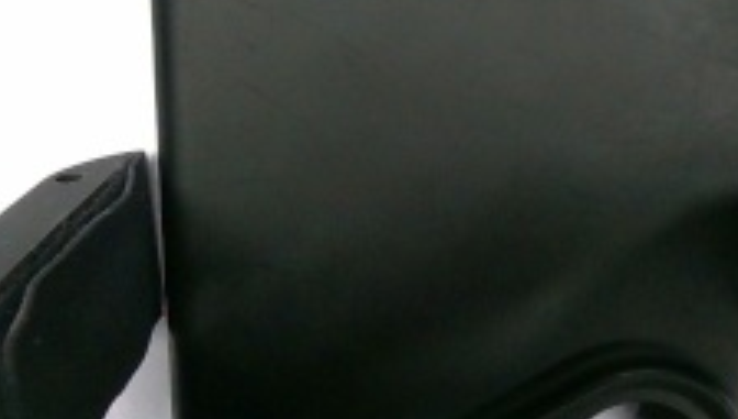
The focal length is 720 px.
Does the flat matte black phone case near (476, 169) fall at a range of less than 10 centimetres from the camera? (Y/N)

Y

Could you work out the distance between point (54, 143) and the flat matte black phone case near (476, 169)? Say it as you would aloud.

Six centimetres

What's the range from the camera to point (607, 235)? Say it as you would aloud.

Eight centimetres

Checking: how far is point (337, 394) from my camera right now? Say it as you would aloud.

Nine centimetres

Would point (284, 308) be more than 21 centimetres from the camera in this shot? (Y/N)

N

